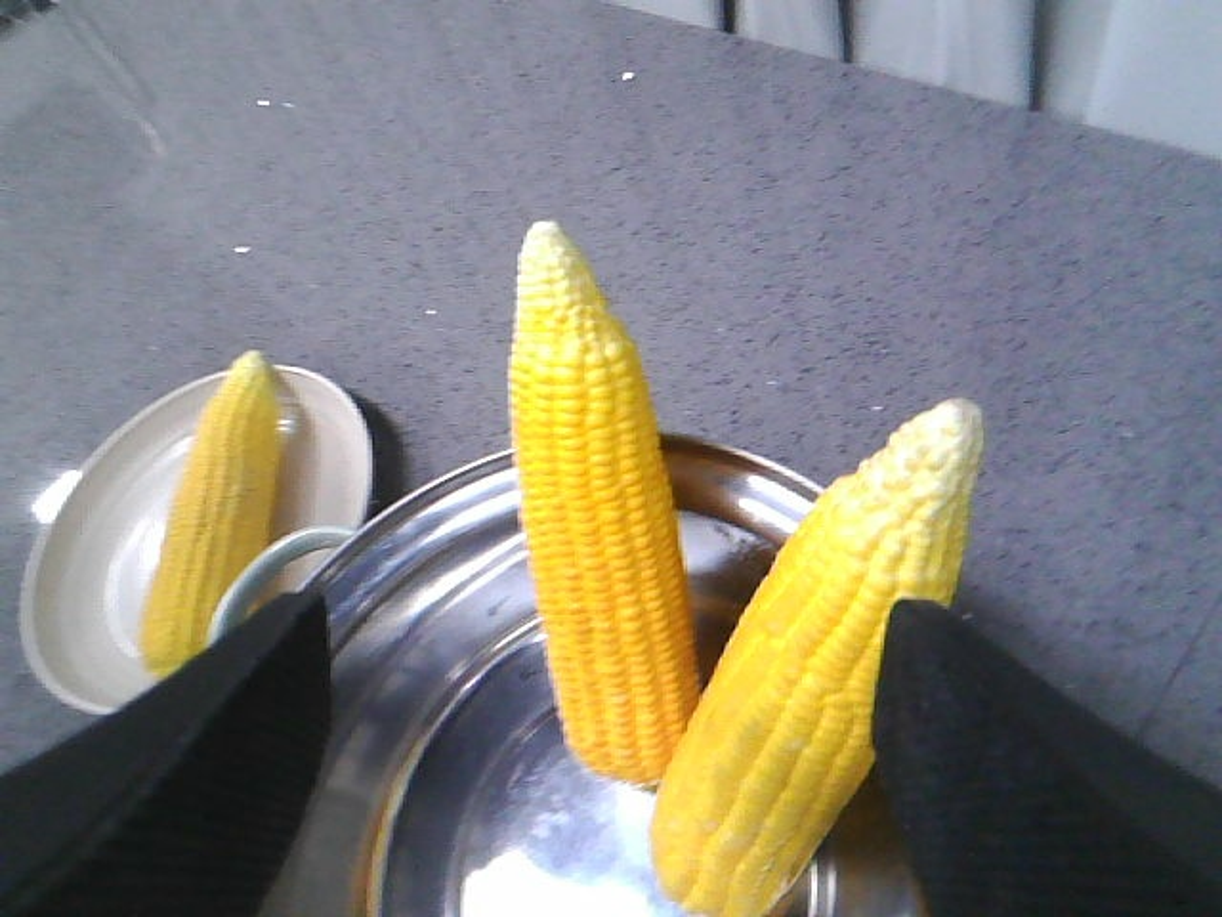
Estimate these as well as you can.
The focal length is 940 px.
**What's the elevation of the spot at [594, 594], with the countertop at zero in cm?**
About 14.5 cm.

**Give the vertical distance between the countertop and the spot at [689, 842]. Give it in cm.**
About 10.5 cm.

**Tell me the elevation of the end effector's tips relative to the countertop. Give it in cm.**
About 27.1 cm.

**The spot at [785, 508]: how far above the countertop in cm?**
About 12.9 cm.

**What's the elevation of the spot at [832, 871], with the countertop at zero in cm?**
About 5.4 cm.

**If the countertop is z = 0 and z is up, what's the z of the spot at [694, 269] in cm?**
About 0.0 cm.

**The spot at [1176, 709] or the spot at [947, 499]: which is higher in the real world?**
The spot at [947, 499].

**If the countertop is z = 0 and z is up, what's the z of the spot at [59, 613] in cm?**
About 1.6 cm.

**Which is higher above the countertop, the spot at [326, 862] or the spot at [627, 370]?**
The spot at [627, 370].

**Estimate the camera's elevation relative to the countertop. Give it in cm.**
About 38.3 cm.

